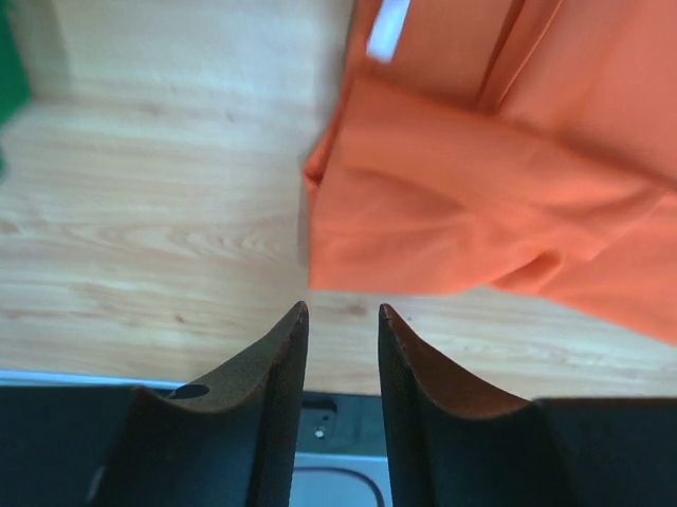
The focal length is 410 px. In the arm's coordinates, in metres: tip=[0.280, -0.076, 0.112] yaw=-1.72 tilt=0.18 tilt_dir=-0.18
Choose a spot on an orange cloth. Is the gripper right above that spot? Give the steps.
Orange cloth: pixel (501, 157)
Spot straight below the gripper: (343, 196)
Error right in the image ≈ 0.073 m
Error up in the image ≈ 0.027 m
Image right, in the arm's axes = (cos(yaw), sin(yaw)) = (cos(-1.72), sin(-1.72)) = (-0.149, -0.989)
Image up, in the arm's axes = (-sin(yaw), cos(yaw)) = (0.989, -0.149)
Move = error right × image right + error up × image up = 0.073 × (-0.149, -0.989) + 0.027 × (0.989, -0.149) = (0.016, -0.076) m
Goal = tip + move = (0.280, -0.076) + (0.016, -0.076) = (0.296, -0.152) m
Distance to move = √(0.016² + (-0.076)²) = 0.078 m
Lined up (within 0.02 m)? 0.078 ≥ 0.02, so no
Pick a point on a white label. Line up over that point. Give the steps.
White label: pixel (388, 23)
Spot straight below the gripper: (343, 196)
Error right in the image ≈ 0.019 m
Error up in the image ≈ 0.079 m
Image right, in the arm's axes = (cos(yaw), sin(yaw)) = (cos(-1.72), sin(-1.72)) = (-0.149, -0.989)
Image up, in the arm's axes = (-sin(yaw), cos(yaw)) = (0.989, -0.149)
Move = error right × image right + error up × image up = 0.019 × (-0.149, -0.989) + 0.079 × (0.989, -0.149) = (0.075, -0.031) m
Goal = tip + move = (0.280, -0.076) + (0.075, -0.031) = (0.355, -0.107) m
Distance to move = √(0.075² + (-0.031)²) = 0.081 m
Already lined up (within 0.02 m)? 0.081 ≥ 0.02, so no
